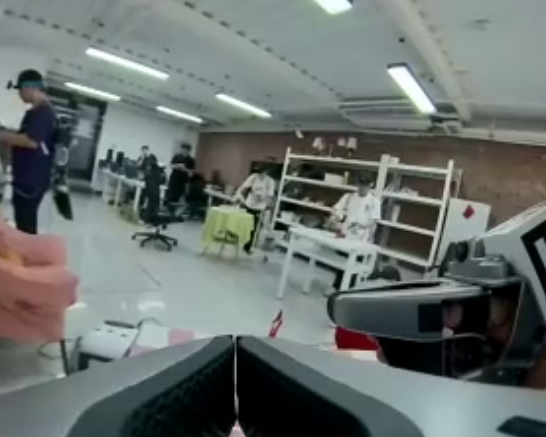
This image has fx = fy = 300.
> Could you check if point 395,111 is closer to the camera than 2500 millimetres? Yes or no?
No
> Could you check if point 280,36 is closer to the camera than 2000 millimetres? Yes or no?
No
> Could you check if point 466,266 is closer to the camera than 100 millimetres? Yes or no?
No
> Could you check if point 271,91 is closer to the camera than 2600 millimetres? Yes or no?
No
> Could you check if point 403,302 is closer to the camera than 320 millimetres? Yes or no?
Yes
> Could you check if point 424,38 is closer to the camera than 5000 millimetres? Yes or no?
Yes
